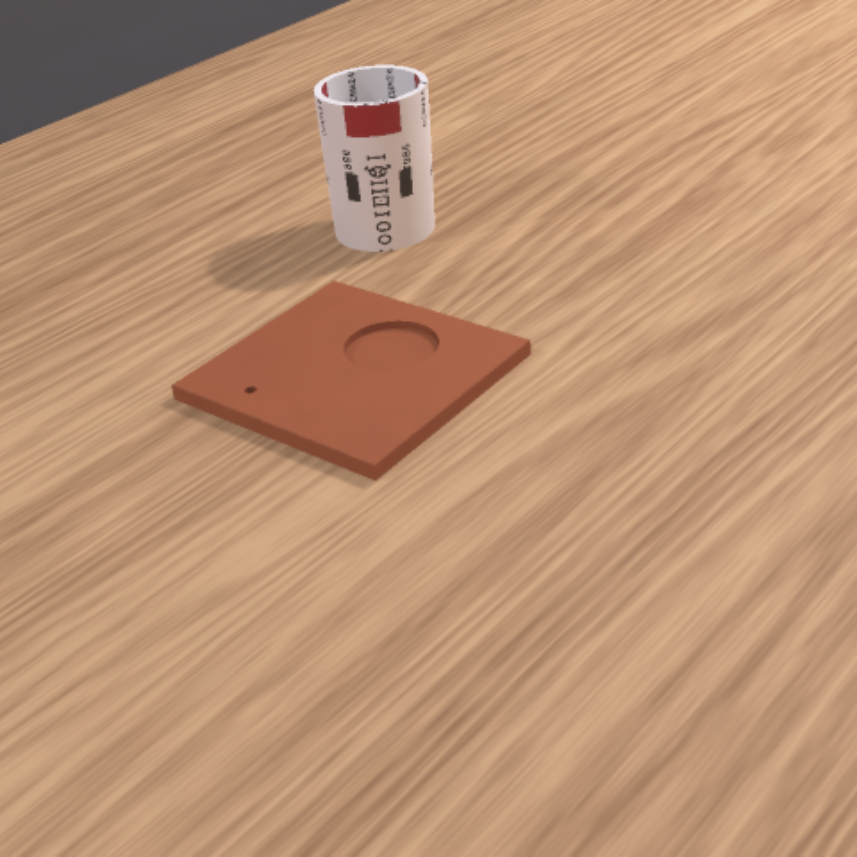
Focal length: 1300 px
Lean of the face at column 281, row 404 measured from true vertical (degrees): 90
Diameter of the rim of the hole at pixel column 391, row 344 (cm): 4.4
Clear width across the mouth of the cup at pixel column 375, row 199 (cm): 5.2
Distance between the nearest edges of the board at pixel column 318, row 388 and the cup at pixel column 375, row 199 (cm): 4.8
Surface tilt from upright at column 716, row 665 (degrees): 90
